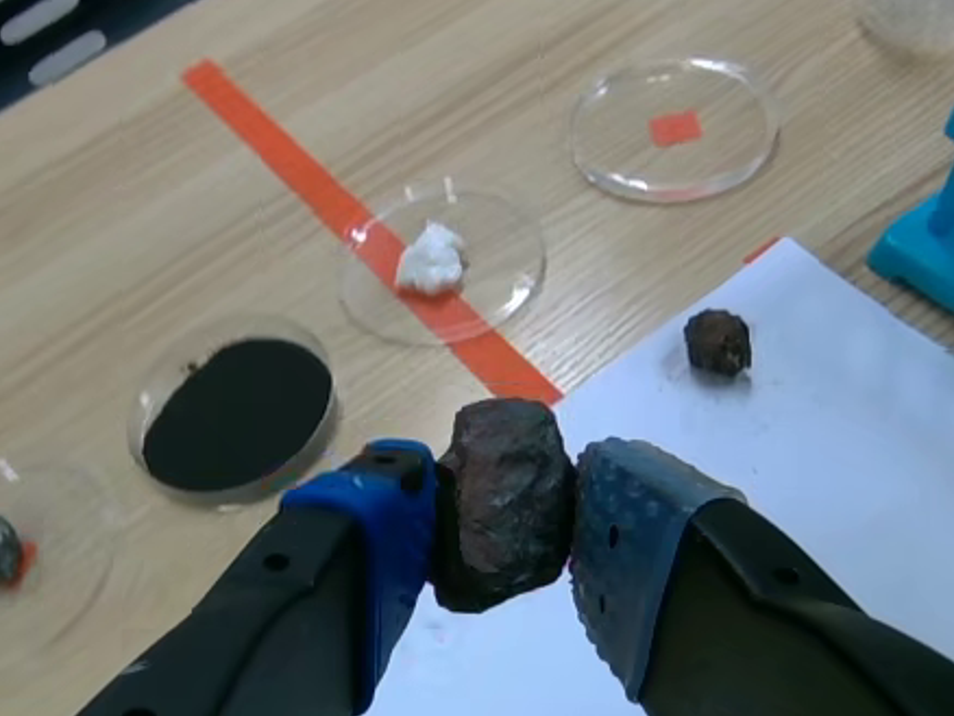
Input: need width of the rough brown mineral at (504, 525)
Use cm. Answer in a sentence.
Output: The real-world width of the rough brown mineral at (504, 525) is close to 2.0 cm.
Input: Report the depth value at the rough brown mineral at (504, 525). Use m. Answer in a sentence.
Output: The rough brown mineral at (504, 525) is at a depth of 0.123 m.
